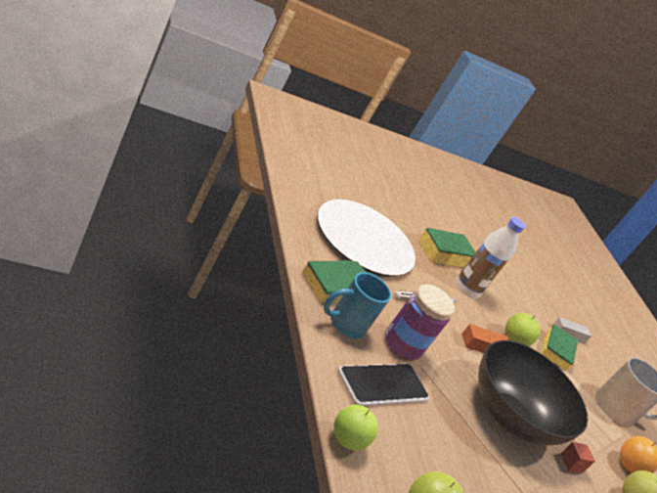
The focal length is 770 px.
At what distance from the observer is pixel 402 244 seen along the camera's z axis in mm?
1500

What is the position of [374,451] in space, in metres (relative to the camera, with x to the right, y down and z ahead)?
(0.064, 0.283, 1.056)

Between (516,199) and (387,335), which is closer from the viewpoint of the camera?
(387,335)

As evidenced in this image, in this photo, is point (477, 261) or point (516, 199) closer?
point (477, 261)

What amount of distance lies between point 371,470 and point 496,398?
257 mm

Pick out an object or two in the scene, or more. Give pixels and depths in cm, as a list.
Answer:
- block [480, 337]: 134.6 cm
- mug [633, 395]: 136.4 cm
- bowl [530, 394]: 131.0 cm
- sponge [446, 247]: 151.9 cm

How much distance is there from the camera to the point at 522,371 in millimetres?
1320

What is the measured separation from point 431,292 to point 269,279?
1.44m

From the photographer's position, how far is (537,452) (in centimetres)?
122.1

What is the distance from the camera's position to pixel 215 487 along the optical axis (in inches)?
74.12

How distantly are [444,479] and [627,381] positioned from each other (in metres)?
0.56

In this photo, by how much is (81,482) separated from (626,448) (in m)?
1.16

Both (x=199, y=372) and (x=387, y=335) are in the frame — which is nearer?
(x=387, y=335)

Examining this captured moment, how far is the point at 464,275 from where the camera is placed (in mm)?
1484

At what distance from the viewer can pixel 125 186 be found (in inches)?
103.47

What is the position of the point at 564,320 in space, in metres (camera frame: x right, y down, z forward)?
(0.480, 0.150, 1.549)

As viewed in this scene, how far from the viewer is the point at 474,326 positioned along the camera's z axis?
4.482 feet

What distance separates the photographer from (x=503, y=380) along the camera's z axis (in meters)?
1.31
